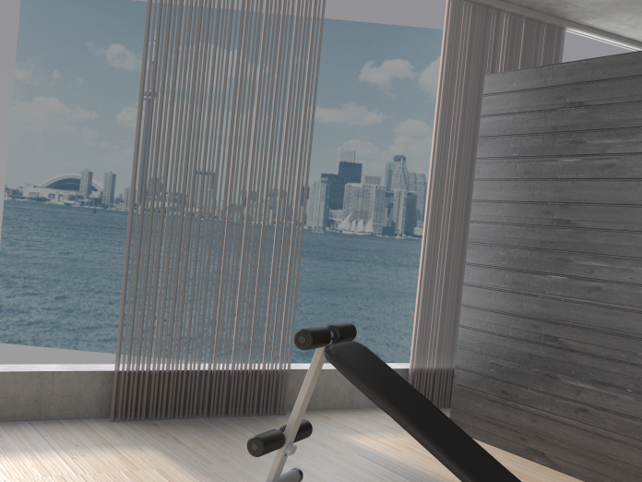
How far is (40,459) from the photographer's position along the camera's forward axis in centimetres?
355

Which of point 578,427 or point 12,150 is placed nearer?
point 578,427

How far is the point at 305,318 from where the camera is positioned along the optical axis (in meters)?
34.2

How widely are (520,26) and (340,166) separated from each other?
28.5 m

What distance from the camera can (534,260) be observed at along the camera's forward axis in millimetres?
4551

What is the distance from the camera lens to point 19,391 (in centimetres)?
411

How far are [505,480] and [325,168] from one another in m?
31.4

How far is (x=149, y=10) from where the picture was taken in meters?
4.29

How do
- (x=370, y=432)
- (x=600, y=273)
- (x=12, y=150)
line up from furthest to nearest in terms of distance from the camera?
1. (x=12, y=150)
2. (x=370, y=432)
3. (x=600, y=273)

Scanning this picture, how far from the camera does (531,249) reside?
458 cm

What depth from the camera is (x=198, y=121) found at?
4.47 metres

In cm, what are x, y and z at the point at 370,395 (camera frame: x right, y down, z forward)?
(18, 57, 304)

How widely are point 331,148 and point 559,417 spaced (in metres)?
30.2

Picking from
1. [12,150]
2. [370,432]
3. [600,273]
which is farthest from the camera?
[12,150]

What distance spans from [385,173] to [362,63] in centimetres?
463

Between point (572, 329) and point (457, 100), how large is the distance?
1.85 meters

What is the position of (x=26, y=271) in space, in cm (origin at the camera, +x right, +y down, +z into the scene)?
(-1232, 125, 3350)

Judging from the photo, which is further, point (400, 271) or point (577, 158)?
point (400, 271)

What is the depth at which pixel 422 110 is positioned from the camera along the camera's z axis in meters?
34.3

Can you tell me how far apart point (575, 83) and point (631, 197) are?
0.72 meters

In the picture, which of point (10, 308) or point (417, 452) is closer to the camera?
point (417, 452)

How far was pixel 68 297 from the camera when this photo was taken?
33.6 metres

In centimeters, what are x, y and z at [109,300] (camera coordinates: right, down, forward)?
(-886, 249, 3374)
